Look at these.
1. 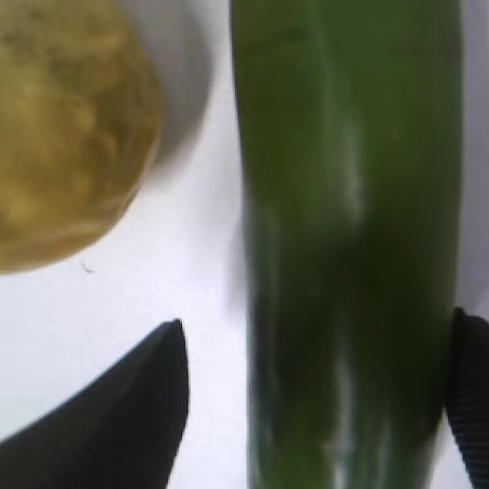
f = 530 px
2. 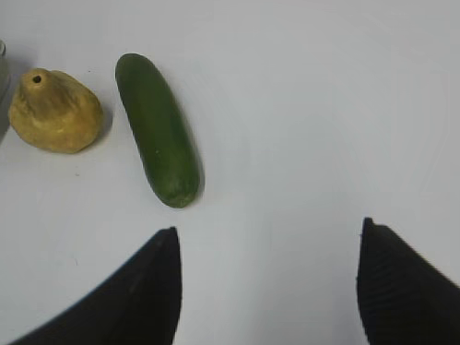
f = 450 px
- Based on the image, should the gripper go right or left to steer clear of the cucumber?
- Right
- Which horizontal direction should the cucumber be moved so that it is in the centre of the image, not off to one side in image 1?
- Left
